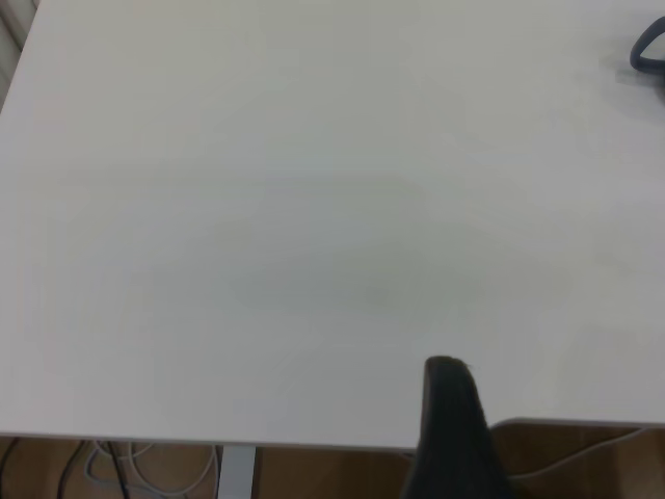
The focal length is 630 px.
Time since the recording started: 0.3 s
Q: distance between pixel column 508, row 193 and the pale support leg at column 236, row 474? Write numbers in words.
Thirty-six inches.
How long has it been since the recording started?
It has been 0.3 s since the recording started.
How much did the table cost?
Can't tell from the photo.
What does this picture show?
It looks down on a mostly bare white tabletop, with a dark gripper finger at the bottom edge, part of a dark object at the top right, and cables on a brown floor below.
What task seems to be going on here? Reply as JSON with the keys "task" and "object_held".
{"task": "unclear", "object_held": null}
